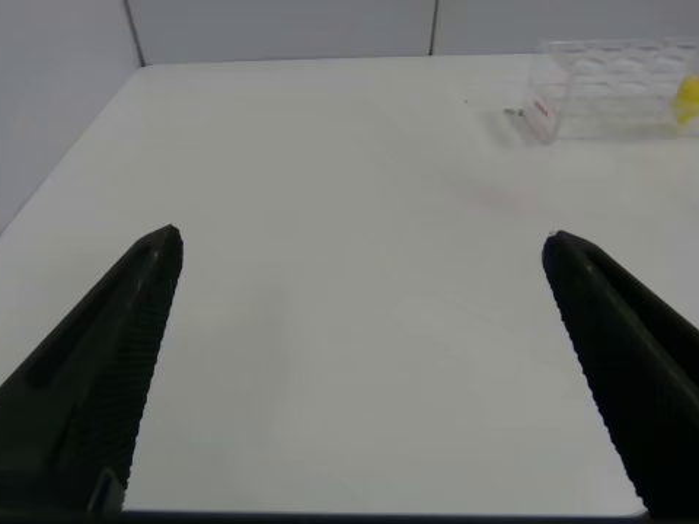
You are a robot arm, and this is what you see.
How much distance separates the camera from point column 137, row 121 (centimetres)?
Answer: 49.2 centimetres
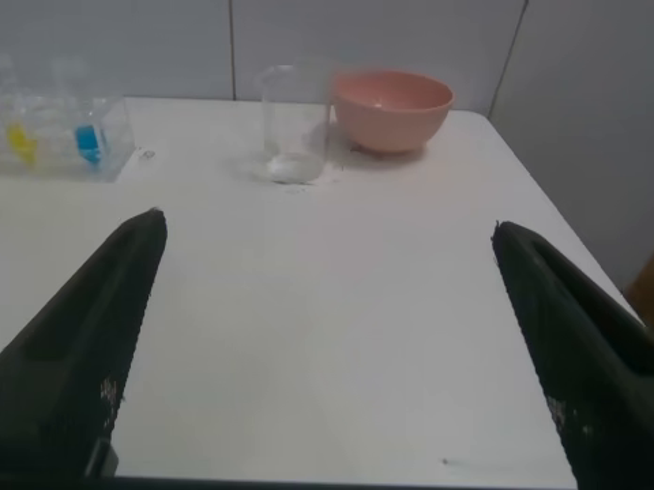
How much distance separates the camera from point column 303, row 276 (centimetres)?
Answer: 37.8 centimetres
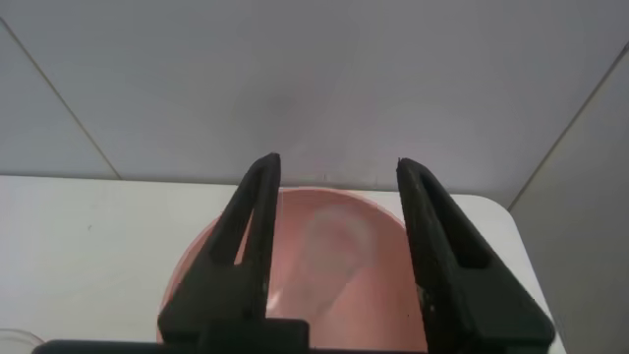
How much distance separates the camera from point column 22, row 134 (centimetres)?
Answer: 29.5 centimetres
